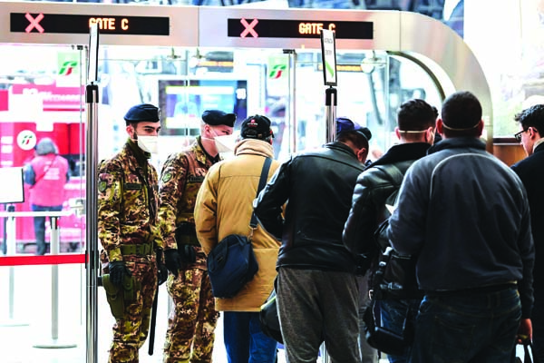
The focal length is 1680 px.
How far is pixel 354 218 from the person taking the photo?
7.06 metres

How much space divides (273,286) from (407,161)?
1.92 metres

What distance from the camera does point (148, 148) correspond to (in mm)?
9642

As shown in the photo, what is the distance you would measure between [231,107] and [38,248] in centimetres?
386

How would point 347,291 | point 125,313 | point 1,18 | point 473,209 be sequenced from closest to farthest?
point 473,209 < point 347,291 < point 125,313 < point 1,18

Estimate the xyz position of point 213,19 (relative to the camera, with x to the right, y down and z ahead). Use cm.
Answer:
(-43, -120, 1249)

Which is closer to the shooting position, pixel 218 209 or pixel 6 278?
pixel 218 209

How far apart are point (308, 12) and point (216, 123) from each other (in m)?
2.73

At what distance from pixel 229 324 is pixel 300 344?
3.98 ft

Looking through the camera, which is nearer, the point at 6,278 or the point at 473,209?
the point at 473,209

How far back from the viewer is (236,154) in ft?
30.4

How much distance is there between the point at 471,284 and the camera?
616cm

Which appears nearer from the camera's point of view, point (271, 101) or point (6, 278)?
point (271, 101)

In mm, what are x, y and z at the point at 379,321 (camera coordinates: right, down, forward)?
(439, 572, 6874)

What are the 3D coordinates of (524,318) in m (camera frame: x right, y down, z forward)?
(1.00, 0.54, 6.64)

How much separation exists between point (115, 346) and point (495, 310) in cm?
375

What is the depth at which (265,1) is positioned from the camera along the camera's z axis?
30.2 meters

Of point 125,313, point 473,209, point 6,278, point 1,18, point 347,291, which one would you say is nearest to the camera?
point 473,209

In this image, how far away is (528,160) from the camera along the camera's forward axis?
895 cm

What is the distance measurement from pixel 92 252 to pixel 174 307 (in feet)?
2.54

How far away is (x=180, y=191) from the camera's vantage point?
33.2 feet

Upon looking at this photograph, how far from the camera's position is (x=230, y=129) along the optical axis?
10321 mm

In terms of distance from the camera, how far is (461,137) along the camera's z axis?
6.53 meters
